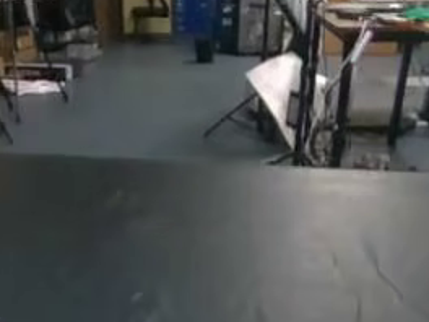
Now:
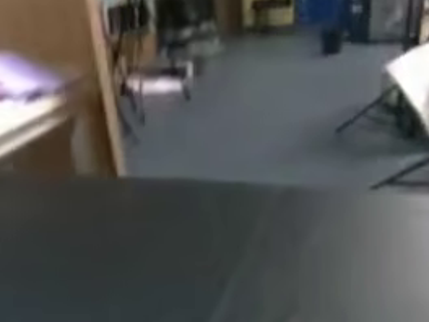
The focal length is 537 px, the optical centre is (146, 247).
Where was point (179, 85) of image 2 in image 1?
[57, 86]
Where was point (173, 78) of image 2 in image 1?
[51, 80]
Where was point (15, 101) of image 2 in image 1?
out of view
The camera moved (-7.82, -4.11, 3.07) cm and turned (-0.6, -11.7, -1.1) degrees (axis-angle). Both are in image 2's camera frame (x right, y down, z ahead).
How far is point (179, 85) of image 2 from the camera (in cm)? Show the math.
Same point in image 1: (57, 86)
Lens distortion: small
Corrected for the turn = (57, 86) rotated by (0.6, 11.7, 1.1) degrees = (170, 81)
Parallax in x = 170 − 179 = -9 px, too small to triangulate
Estimated depth ≈ 467.8 cm
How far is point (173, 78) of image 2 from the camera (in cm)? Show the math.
Same point in image 1: (51, 80)
Lens distortion: small
Corrected for the turn = (51, 80) rotated by (0.6, 11.7, 1.1) degrees = (165, 76)
Parallax in x = 165 − 173 = -8 px, too small to triangulate
Estimated depth ≈ 491.7 cm
